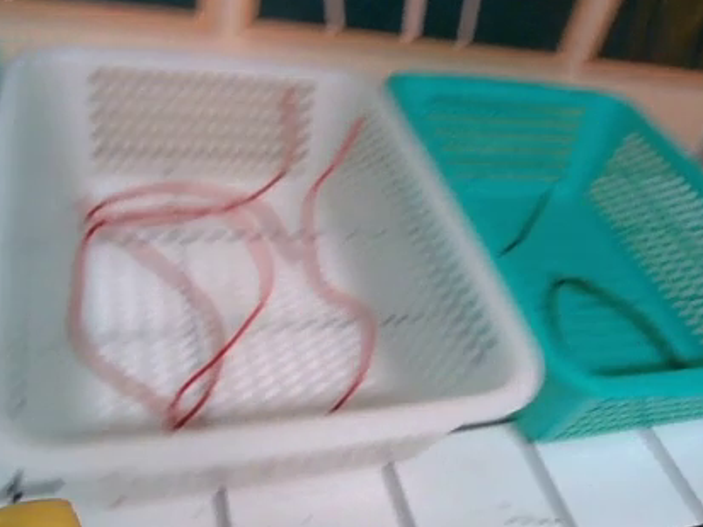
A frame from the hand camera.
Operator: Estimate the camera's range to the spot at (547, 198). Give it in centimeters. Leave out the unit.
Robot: 66.6
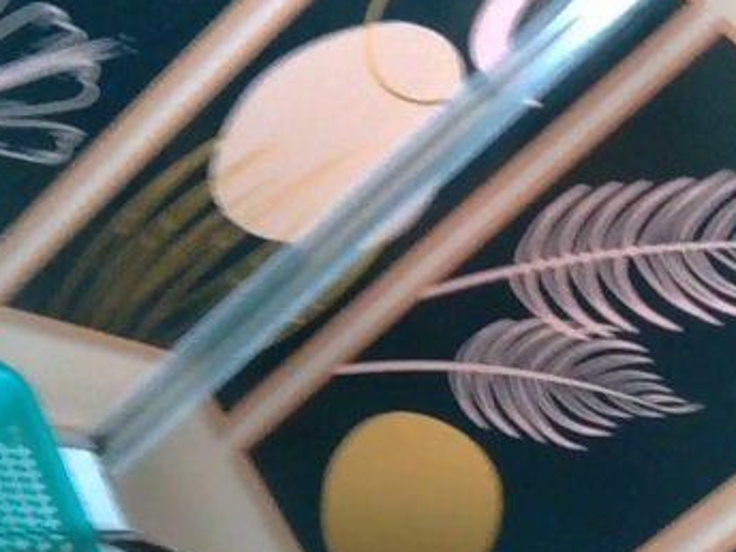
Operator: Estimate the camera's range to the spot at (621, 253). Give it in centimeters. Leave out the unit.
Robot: 73.3
